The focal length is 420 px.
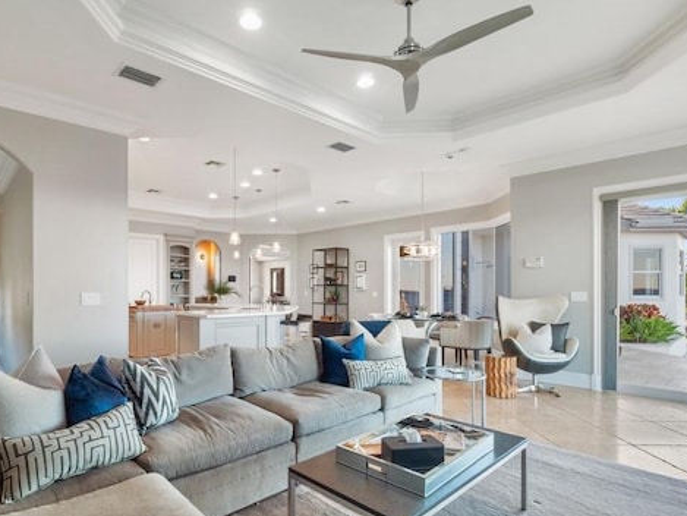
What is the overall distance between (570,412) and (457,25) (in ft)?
12.1

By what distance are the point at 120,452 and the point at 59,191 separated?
2.69 metres

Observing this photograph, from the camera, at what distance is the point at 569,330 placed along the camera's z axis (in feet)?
17.9

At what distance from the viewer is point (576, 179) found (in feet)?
18.4

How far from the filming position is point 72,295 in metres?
3.55

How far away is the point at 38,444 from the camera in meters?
1.60

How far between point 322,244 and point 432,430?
27.3ft

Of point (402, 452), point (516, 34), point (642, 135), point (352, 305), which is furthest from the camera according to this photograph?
point (352, 305)

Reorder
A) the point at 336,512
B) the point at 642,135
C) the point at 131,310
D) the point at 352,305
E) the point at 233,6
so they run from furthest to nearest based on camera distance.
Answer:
1. the point at 352,305
2. the point at 131,310
3. the point at 642,135
4. the point at 233,6
5. the point at 336,512

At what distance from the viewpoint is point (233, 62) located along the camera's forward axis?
3.29 meters

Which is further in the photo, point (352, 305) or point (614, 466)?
point (352, 305)

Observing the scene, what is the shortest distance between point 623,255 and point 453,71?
3.35 m

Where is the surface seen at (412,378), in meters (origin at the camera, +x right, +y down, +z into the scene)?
(0.57, 1.04, 3.61)

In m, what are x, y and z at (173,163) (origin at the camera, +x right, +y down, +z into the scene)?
(-2.44, -1.33, 5.87)

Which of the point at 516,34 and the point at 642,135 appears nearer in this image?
the point at 516,34

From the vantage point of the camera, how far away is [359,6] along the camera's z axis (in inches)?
114

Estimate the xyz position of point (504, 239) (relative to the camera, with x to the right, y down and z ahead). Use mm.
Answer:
(2945, -303, 8295)

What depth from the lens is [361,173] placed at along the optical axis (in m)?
6.02

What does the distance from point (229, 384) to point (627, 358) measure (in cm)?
490

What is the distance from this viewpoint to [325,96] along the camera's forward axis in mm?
4052

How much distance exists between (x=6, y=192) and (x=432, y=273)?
23.5 feet

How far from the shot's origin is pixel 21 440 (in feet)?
5.23
